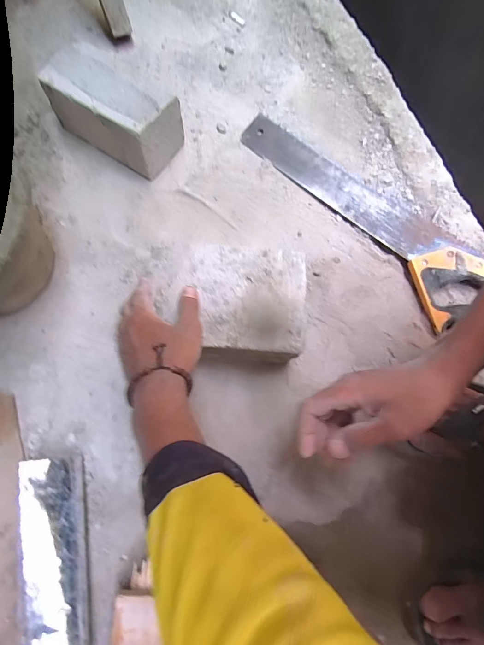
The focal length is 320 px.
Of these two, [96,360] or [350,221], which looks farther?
[350,221]

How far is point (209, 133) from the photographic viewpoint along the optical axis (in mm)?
566

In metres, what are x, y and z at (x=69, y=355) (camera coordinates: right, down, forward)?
(-0.253, 0.048, 0.469)

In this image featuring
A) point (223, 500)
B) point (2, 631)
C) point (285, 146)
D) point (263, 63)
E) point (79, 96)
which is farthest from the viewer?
point (263, 63)

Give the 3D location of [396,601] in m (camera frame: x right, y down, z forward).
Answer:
(0.197, 0.355, 0.408)

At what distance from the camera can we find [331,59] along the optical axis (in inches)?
23.27

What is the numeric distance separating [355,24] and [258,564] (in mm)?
828

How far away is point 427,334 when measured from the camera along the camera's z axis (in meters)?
0.482

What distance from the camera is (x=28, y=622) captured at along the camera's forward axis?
32.6 cm

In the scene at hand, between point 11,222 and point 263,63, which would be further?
point 263,63

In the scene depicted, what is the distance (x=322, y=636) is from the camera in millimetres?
134

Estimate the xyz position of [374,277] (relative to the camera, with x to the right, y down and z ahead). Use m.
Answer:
(0.213, -0.073, 0.512)

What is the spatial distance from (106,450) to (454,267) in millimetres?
567

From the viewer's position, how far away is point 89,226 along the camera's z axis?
52.0cm

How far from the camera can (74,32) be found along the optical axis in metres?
0.616

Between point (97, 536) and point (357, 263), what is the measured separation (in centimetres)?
53.8

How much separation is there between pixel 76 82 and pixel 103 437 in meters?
0.525

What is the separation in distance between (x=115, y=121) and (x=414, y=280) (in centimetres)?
50.8

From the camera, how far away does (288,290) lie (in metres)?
0.401

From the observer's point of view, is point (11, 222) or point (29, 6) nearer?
point (11, 222)

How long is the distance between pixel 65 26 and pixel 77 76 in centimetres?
27.1

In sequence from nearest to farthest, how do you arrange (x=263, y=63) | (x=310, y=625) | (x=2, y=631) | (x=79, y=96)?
(x=310, y=625)
(x=2, y=631)
(x=79, y=96)
(x=263, y=63)

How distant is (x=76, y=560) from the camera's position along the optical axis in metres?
0.363
